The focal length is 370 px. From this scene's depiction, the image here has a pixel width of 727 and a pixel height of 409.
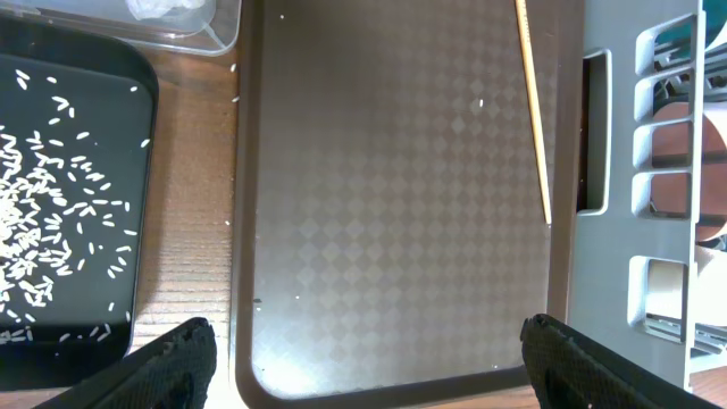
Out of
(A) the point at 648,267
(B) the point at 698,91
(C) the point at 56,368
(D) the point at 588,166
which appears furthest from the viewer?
(D) the point at 588,166

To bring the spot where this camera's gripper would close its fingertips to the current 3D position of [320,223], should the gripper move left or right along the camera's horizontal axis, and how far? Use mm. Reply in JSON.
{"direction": "left", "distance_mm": 33}

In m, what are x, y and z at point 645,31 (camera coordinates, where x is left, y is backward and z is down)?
(-0.231, -0.302, -0.144)

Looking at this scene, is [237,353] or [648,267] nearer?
[237,353]

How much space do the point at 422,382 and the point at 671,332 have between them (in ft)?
0.660

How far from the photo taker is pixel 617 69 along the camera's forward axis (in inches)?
12.65

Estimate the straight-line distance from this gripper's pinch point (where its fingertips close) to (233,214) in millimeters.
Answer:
185

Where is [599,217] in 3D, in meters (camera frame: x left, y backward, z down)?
(-0.212, -0.334, 0.011)

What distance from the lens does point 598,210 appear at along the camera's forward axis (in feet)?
1.093

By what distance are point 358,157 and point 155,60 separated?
15.0 centimetres

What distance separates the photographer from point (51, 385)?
0.697 ft

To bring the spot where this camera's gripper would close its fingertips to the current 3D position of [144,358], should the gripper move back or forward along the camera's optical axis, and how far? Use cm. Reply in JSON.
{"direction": "back", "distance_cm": 2.6}

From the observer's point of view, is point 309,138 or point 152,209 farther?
point 309,138

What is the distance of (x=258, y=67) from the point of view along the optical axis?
0.842 feet

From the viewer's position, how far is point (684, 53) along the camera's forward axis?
278 mm

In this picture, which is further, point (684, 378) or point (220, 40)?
point (684, 378)

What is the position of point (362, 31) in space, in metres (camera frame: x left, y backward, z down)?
(0.003, -0.283, -0.134)

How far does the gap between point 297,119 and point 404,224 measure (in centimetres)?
11.7

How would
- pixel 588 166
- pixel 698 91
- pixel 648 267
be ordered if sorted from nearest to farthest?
pixel 698 91, pixel 648 267, pixel 588 166

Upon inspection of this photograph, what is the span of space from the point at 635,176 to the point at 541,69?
124mm

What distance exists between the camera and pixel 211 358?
0.095 metres

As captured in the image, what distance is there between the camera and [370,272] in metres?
0.290

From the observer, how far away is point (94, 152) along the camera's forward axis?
225 mm

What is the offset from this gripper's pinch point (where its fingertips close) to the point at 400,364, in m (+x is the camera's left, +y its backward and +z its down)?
(-0.029, -0.205, 0.096)

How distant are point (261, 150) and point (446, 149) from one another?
15.0 centimetres

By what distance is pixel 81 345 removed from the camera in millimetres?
225

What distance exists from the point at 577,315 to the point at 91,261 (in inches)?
15.72
